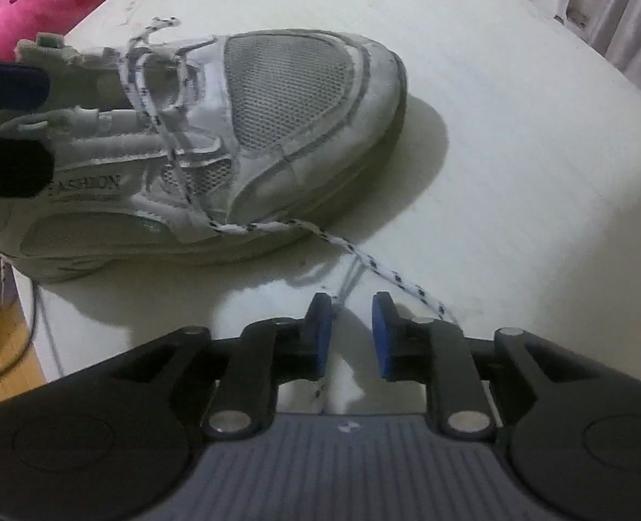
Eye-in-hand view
**Question:** does the white sneaker near (245, 126) exceed 30 centimeters in distance from the camera
Yes or no?
**Answer:** No

**Question:** Would the table near (531, 132) be more than 30 centimeters from the camera in this shot? Yes or no?
**Answer:** No

**Question:** Taking 13 centimeters as the threshold, is the surface at (410, 194) beyond it from the camera? Yes or no?
**Answer:** Yes

**Question:** Could you check if the surface at (342, 102) is closer to the camera than 31 centimeters? Yes or no?
**Answer:** Yes

**Question:** Let me know the depth of the surface at (353, 250). Give it in cm.
**Answer:** 21.3 centimeters.

**Question:** Quick sanity check: the surface at (264, 275) more than 9 centimeters out from the camera? Yes or no?
**Answer:** Yes

**Question:** The table near (531, 132) to the white sneaker near (245, 126), how far (cm)?
**Answer:** About 16.2 centimeters apart.

